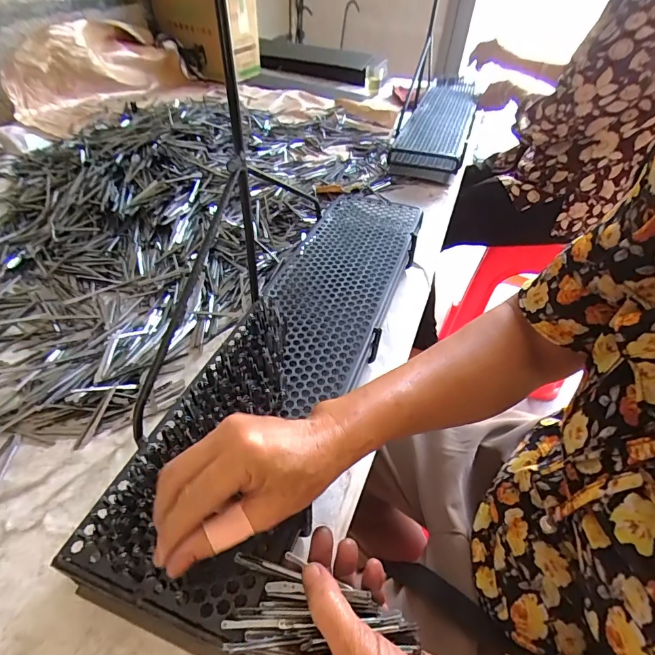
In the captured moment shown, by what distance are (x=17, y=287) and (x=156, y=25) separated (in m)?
1.364

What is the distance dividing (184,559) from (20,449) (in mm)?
281

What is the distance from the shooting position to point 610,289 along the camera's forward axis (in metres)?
0.277

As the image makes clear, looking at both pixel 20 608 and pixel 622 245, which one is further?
pixel 20 608

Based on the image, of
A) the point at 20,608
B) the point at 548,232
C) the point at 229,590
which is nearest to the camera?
the point at 229,590

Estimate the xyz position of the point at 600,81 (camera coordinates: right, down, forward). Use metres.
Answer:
(0.512, -0.461, 0.758)

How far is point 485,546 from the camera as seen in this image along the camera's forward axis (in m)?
0.366

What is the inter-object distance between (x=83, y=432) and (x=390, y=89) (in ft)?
4.762

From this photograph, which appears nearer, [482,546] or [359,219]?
[482,546]

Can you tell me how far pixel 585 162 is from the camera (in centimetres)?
85.9

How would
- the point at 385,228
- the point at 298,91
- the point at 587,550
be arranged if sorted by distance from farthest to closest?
the point at 298,91 > the point at 385,228 > the point at 587,550

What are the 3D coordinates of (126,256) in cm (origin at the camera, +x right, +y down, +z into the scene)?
(-31.1, -11.0, 62.6)

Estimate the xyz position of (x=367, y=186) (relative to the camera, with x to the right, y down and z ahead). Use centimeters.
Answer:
(8.4, -29.9, 85.6)

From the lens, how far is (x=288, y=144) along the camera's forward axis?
1006mm

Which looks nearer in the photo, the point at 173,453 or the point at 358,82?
the point at 173,453

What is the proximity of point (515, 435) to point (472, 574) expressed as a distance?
157 millimetres

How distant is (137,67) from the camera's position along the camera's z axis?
1.195 meters

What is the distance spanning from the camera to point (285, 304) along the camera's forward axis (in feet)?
1.584

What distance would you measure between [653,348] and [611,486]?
8.0 centimetres

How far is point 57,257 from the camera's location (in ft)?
1.987

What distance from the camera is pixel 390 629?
0.239 metres

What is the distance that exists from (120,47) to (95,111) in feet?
0.720

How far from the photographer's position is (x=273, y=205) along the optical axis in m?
0.710
